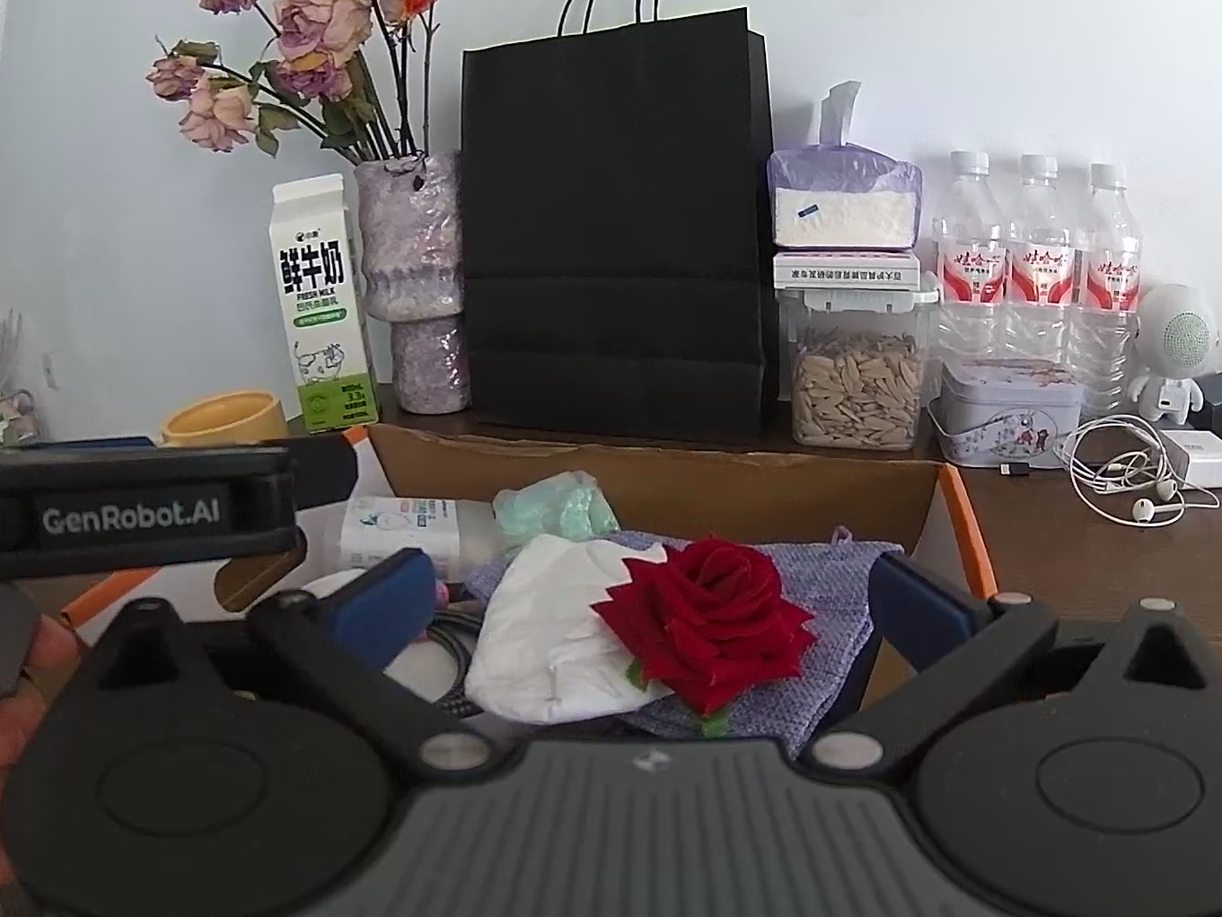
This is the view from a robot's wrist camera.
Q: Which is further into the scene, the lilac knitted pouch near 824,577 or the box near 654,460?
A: The box.
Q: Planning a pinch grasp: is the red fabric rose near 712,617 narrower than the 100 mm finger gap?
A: Yes.
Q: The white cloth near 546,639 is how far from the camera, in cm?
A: 18.9 cm.
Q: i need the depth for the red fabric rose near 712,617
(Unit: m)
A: 0.169 m.
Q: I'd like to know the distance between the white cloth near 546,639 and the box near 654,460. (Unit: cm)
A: 14.7 cm.
